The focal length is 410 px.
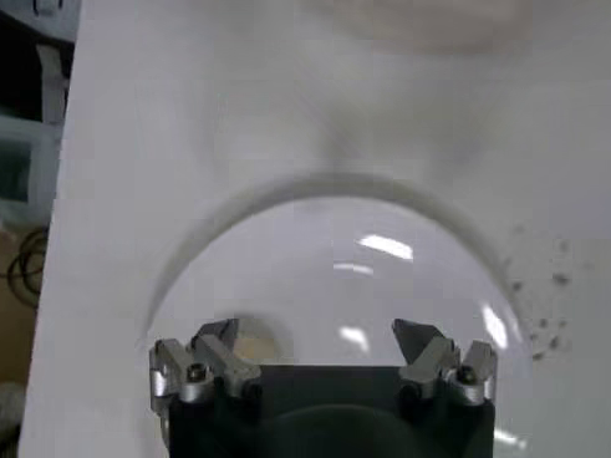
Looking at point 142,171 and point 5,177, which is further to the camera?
point 5,177

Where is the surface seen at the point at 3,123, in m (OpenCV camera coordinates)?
(-0.603, -0.209, 0.794)

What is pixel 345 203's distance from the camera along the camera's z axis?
329 millimetres

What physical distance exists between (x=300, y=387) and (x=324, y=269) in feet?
0.629

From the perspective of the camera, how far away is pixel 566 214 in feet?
1.218

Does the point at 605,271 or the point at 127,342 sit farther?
the point at 605,271

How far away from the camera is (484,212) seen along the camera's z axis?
0.365 meters

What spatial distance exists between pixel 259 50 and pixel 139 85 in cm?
10.7

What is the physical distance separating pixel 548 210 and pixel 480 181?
6.8 cm

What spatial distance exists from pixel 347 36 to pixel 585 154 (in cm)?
24.2

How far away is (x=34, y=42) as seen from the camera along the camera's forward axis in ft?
2.527

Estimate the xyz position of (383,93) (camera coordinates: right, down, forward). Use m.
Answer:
(0.069, -0.119, 0.361)

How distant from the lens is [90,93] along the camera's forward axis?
13.46 inches

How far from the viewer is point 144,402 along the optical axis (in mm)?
334

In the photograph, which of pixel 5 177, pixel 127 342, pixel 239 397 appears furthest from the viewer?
pixel 5 177

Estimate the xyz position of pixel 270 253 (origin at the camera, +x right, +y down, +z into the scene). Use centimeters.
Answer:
(-2.9, 2.0, 33.3)

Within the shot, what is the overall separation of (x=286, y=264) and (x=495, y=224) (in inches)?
7.50

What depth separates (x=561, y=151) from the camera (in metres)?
0.373

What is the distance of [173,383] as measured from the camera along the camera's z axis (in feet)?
0.511

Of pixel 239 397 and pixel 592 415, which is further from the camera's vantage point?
pixel 592 415

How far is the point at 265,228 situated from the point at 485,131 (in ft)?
0.710

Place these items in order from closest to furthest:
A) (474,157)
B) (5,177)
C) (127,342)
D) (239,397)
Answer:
(239,397) < (127,342) < (474,157) < (5,177)

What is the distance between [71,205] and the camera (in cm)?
33.7
